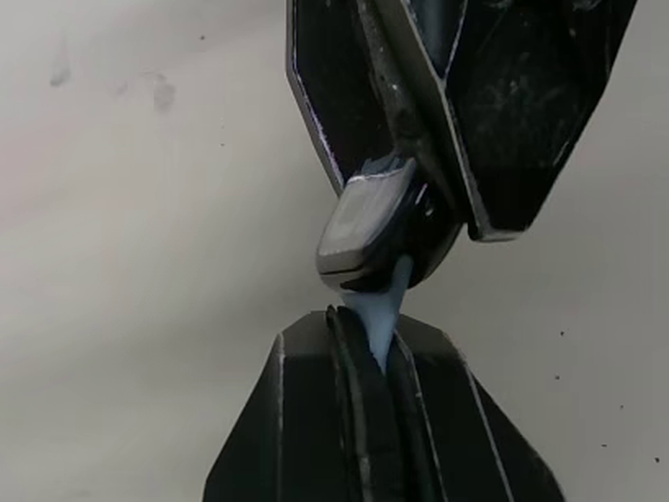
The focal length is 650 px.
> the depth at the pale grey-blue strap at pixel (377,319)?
Maybe 0.080 metres.
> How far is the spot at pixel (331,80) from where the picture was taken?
0.106 metres from the camera.
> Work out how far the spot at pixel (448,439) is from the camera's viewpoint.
Approximately 0.063 metres.
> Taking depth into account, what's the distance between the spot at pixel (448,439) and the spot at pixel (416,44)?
roughly 0.039 metres
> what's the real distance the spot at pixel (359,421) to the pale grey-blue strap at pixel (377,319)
approx 0.018 metres
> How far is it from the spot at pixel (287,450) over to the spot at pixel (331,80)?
I'd say 0.066 metres.
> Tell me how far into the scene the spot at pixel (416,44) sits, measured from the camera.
I'd say 0.062 metres.
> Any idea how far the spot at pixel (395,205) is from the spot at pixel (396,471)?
About 0.030 metres.
